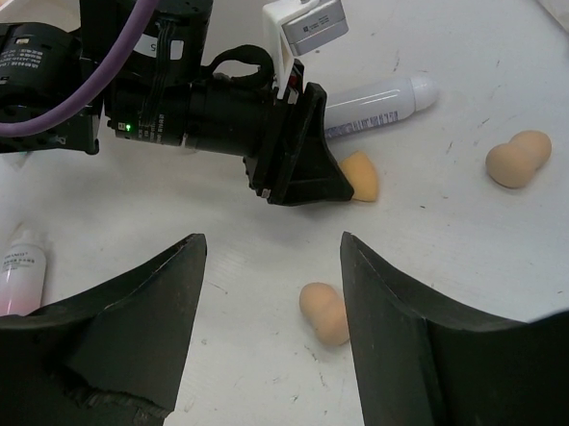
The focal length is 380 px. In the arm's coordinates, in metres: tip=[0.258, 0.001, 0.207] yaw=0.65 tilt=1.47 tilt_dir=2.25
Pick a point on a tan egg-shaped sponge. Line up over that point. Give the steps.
Tan egg-shaped sponge: pixel (358, 168)
Going straight down, the gripper lands at: (354, 345)
Error right in the image ≈ 0.024 m
Error up in the image ≈ 0.147 m
Image right, in the arm's axes = (cos(yaw), sin(yaw)) = (cos(0.65), sin(0.65)) = (0.796, 0.605)
Image up, in the arm's axes = (-sin(yaw), cos(yaw)) = (-0.605, 0.796)
Move = error right · image right + error up · image up = 0.024 · (0.796, 0.605) + 0.147 · (-0.605, 0.796) = (-0.070, 0.132) m
New position = tip + move = (0.258, 0.001) + (-0.070, 0.132) = (0.188, 0.133) m
Distance to move = √((-0.070)² + 0.132²) = 0.149 m
Lined up before the move (within 0.02 m)? 0.149 ≥ 0.02, so no
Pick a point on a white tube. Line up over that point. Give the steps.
White tube: pixel (379, 104)
Going straight down, the gripper lands at: (354, 345)
Error right in the image ≈ 0.053 m
Error up in the image ≈ 0.217 m
Image right, in the arm's axes = (cos(yaw), sin(yaw)) = (cos(0.65), sin(0.65)) = (0.796, 0.605)
Image up, in the arm's axes = (-sin(yaw), cos(yaw)) = (-0.605, 0.796)
Move = error right · image right + error up · image up = 0.053 · (0.796, 0.605) + 0.217 · (-0.605, 0.796) = (-0.089, 0.205) m
New position = tip + move = (0.258, 0.001) + (-0.089, 0.205) = (0.169, 0.206) m
Distance to move = √((-0.089)² + 0.205²) = 0.223 m
Lined up before the move (within 0.02 m)? 0.223 ≥ 0.02, so no
